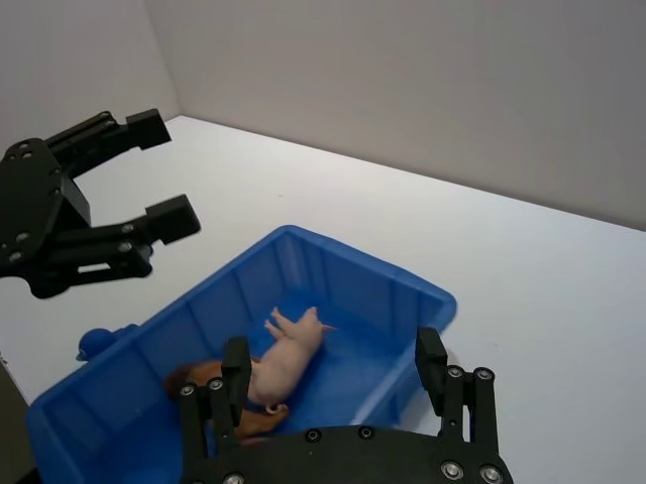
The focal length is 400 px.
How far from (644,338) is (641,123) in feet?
0.653

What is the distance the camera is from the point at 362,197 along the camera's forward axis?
1.744 feet

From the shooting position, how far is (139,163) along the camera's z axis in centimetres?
70.0

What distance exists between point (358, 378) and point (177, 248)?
0.289 metres

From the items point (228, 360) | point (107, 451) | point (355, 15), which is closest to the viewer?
point (228, 360)

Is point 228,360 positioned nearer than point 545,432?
Yes

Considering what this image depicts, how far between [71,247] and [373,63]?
45.7cm

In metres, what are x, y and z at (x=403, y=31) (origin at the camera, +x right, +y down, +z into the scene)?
(0.098, -0.251, 0.470)

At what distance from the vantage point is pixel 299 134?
0.682 m

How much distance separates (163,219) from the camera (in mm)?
173

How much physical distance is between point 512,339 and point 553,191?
216mm

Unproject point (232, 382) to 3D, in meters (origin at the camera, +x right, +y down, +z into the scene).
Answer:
(-0.034, 0.054, 0.153)

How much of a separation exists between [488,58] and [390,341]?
0.319 m

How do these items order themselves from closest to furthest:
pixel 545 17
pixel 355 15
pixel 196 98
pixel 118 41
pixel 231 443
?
pixel 231 443
pixel 545 17
pixel 355 15
pixel 118 41
pixel 196 98

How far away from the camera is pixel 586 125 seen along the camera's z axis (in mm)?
397

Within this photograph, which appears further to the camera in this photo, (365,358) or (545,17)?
(545,17)

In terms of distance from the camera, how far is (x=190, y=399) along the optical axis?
14.2 cm

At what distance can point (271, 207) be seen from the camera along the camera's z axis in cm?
54.0

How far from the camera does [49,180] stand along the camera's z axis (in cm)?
18.5

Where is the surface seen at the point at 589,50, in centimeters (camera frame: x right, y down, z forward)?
(24.8, -17.7, 36.4)

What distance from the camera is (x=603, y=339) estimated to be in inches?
12.58

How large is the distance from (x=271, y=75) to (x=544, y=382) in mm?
576

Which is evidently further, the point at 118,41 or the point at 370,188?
the point at 118,41
